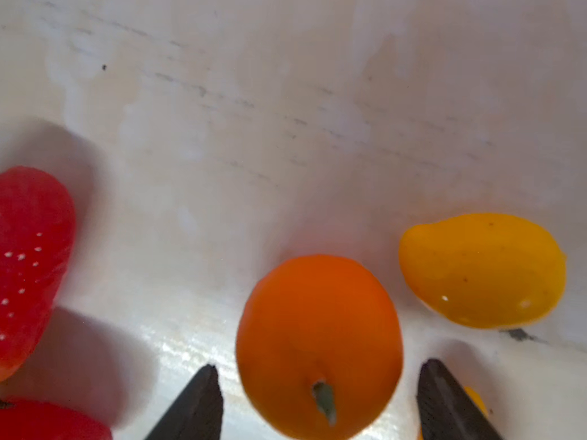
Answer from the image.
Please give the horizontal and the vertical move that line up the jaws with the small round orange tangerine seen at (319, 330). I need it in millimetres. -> left by 1 mm; up by 19 mm
